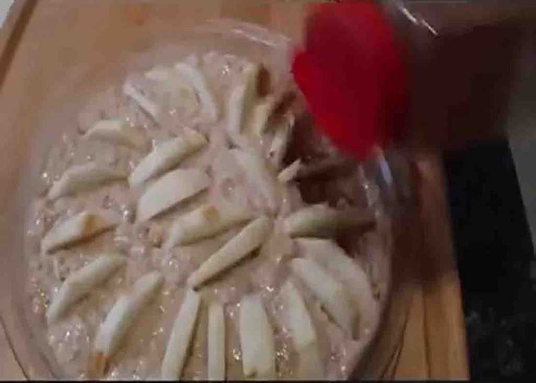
**Hey, how wide's the dessert in dish (centimeters)?**
about 21.6 cm

**Check the length of the apple slice near (123, 318). [centimeters]**
about 6.7 cm

**What is the distance between the apple slice near (123, 318) and the dessert in dish near (204, 233), measured point to point (centimeters)?**
about 7.2 cm

**Quick one: depth of the apple slice near (123, 318) (centimeters)?**
about 80.6 cm

**So how far away from us is the dessert in dish in this picture (centimeters)?**
about 83.5 cm

